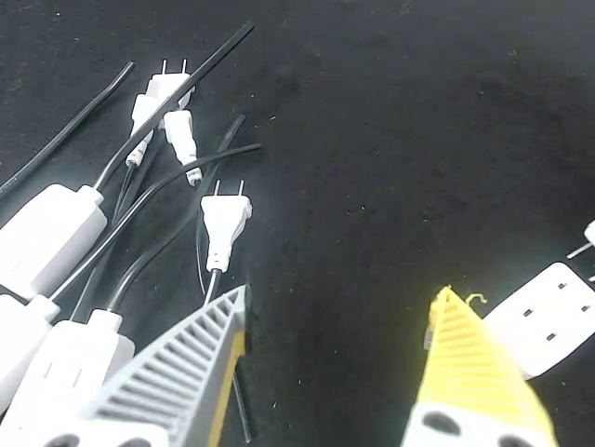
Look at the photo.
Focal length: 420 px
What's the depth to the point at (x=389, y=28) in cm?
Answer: 32.1 cm
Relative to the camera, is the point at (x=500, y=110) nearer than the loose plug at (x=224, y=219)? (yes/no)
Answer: no
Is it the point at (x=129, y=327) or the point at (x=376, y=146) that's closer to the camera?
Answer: the point at (x=129, y=327)
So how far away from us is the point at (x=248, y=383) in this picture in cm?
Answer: 17.7 cm
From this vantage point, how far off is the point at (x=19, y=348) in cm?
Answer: 16.1 cm
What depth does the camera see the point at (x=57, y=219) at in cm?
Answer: 19.1 cm
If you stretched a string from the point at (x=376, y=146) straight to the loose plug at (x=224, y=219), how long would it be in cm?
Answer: 10.5 cm
